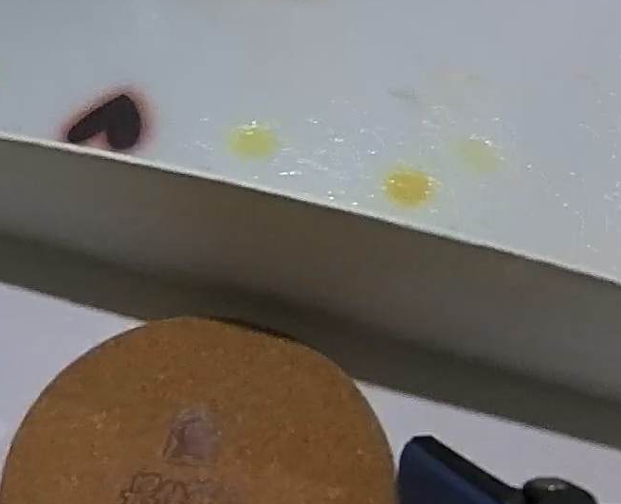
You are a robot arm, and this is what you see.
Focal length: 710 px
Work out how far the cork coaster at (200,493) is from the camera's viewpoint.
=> 0.158 metres
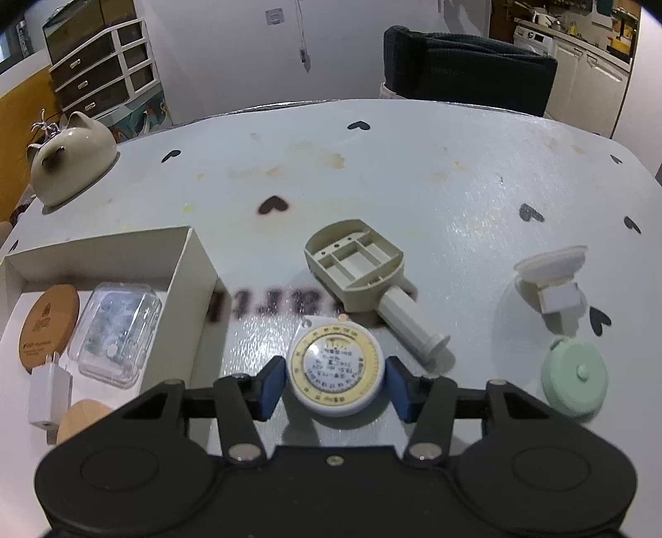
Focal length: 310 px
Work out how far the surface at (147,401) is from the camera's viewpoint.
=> 0.072 metres
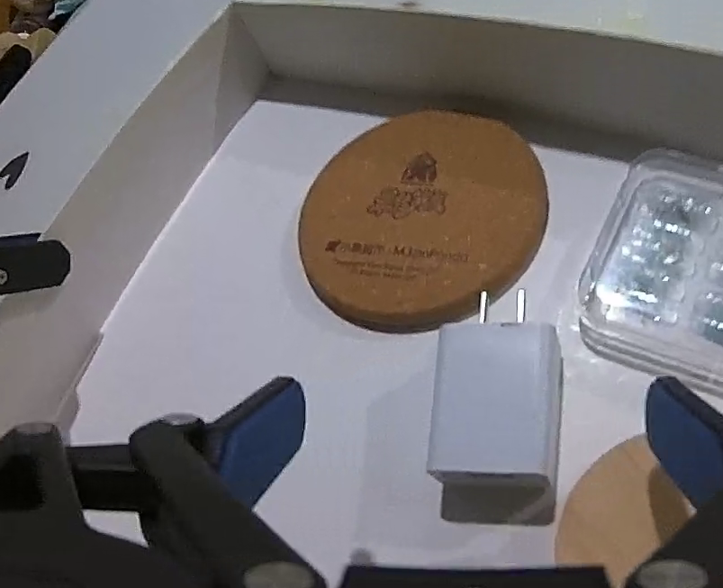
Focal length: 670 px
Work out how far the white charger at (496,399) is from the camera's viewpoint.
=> 0.187 metres
